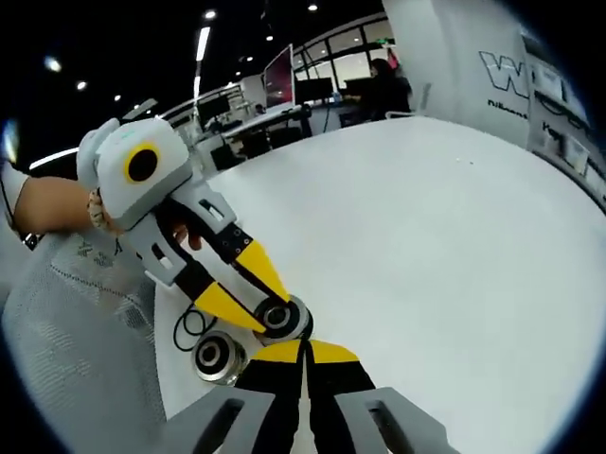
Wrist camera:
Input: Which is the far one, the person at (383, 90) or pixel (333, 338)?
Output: The person at (383, 90).
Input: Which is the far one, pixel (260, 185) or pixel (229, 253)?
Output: Pixel (260, 185).
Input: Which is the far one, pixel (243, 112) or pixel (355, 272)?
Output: Pixel (243, 112).
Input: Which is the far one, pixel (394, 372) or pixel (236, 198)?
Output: Pixel (236, 198).
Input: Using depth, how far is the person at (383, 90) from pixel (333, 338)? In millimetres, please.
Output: 2139 mm.
